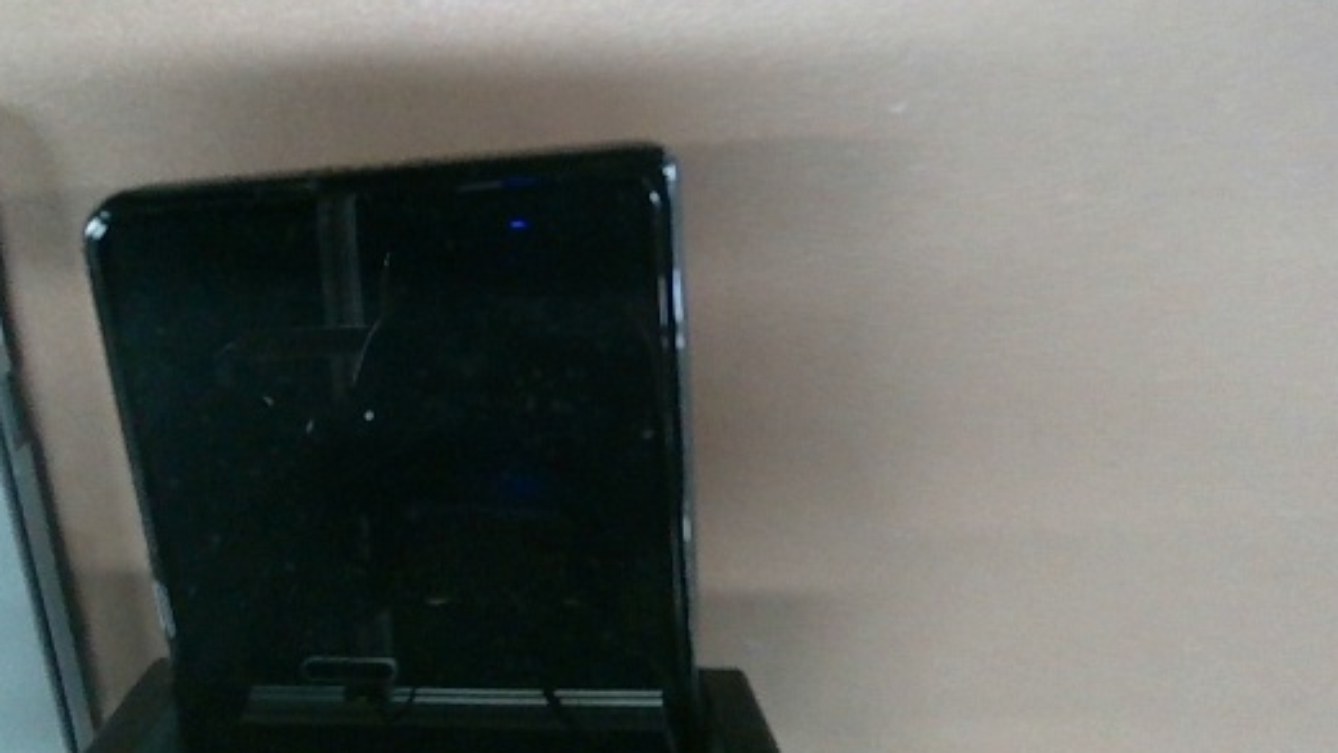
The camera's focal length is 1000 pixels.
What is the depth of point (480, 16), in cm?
14.1
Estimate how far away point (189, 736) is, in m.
0.14
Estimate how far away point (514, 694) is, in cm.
13.7
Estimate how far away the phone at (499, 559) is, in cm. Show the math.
Real size ≈ 7.2 cm
Endpoints: (162, 588), (688, 544)
Apparent size = √((688 − 162)² + (588 − 544)²) = 528 px
Distance = focal length × real size ÷ apparent size = 1000 × 7.2 ÷ 528 = 13.6 cm
